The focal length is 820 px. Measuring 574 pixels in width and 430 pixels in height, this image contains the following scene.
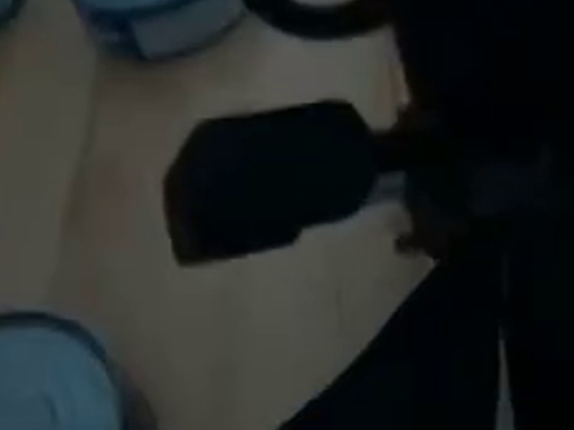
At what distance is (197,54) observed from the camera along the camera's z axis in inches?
15.05

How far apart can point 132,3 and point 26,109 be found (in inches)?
2.73

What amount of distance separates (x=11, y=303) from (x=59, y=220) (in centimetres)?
3.7

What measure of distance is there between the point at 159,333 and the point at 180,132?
0.094m

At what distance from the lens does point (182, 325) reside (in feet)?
0.988

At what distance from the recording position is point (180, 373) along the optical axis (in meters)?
0.290

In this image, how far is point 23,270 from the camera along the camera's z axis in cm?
33.1

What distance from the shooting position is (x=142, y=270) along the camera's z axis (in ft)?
1.046

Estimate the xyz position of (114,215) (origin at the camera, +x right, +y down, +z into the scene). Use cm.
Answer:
(-6.6, -0.1, 33.7)

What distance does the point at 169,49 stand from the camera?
0.376 metres

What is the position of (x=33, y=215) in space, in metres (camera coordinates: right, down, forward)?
(-0.099, -0.001, 0.347)

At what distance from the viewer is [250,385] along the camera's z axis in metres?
0.281

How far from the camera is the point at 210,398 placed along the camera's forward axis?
0.928ft

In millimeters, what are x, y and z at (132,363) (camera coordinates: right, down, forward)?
(-51, 50, 297)

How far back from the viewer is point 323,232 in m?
0.310

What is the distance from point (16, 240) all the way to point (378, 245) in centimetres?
14.3

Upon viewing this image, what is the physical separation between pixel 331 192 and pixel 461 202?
0.039 m
